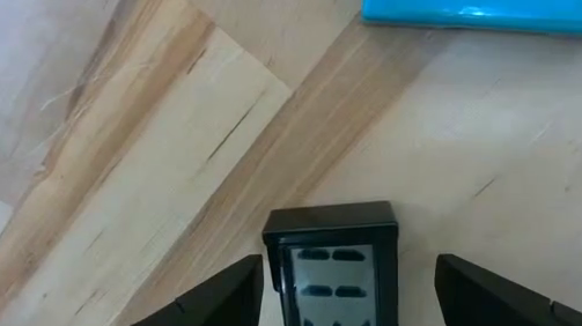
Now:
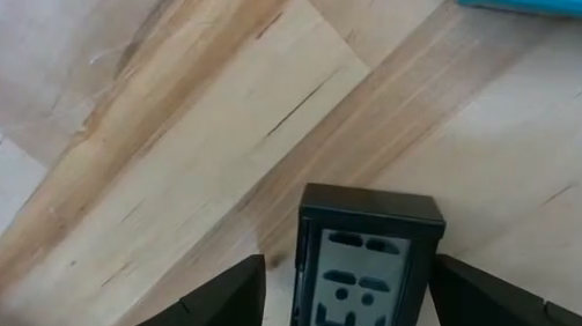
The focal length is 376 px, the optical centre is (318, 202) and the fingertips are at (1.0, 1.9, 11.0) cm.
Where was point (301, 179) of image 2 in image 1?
[246, 195]
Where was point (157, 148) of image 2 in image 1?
[111, 180]
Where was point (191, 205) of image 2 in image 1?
[148, 230]
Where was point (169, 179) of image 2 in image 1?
[125, 208]
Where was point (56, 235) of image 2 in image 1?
[26, 270]
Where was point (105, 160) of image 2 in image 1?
[65, 195]
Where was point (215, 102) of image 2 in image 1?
[158, 132]
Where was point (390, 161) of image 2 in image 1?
[325, 170]
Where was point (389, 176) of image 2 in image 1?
[326, 184]
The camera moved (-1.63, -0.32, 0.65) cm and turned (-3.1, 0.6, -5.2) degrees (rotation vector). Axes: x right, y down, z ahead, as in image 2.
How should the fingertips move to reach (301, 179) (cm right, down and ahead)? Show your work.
Match in image 1: (246, 195)
Lens distortion: small
Without the rotation = (246, 195) rotated by (3.1, -0.6, 5.2) degrees = (244, 168)
Parallax in x = 244 − 301 = -57 px
Pixels from centre = 244 − 318 = -74 px
Depth = (focal length × move right − pixels from centre × move ahead) / parallax = (376 × (-1.63) − (-74) × 0.65) / (-57) = (-612.88 − (-48.1)) / (-57) = -564.78 / (-57) = 9.9 cm
Right of the camera = (x − centre x) × depth / focal length = (301 − 318) × 9.9 / 376 = -0.4 cm
Down from the camera = (y − centre y) × depth / focal length = (179 − 202) × 9.9 / 376 = -0.6 cm
Offset = (right, down, depth) − fingertips = (-0.4, -0.6, 9.9) − (1.0, 1.9, 11.0) = (-1.4, -2.5, -1.1) cm
If I closed now, would that point be between the fingertips? no
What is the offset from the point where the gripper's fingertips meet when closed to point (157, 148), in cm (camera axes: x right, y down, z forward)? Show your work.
Match in image 1: (111, 180)
Lens distortion: small
Without the rotation = (111, 180) rotated by (3.1, -0.6, 5.2) degrees = (108, 140)
Parallax in x = 108 − 157 = -49 px
Pixels from centre = 108 − 318 = -210 px
Depth = (focal length × move right − pixels from centre × move ahead) / parallax = (376 × (-1.63) − (-210) × 0.65) / (-49) = (-612.88 − (-136.5)) / (-49) = -476.38 / (-49) = 9.7 cm
Right of the camera = (x − centre x) × depth / focal length = (157 − 318) × 9.7 / 376 = -4.2 cm
Down from the camera = (y − centre y) × depth / focal length = (148 − 202) × 9.7 / 376 = -1.4 cm
Offset = (right, down, depth) − fingertips = (-4.2, -1.4, 9.7) − (1.0, 1.9, 11.0) = (-5.2, -3.3, -1.3) cm
If I closed now, would that point be between the fingertips? no
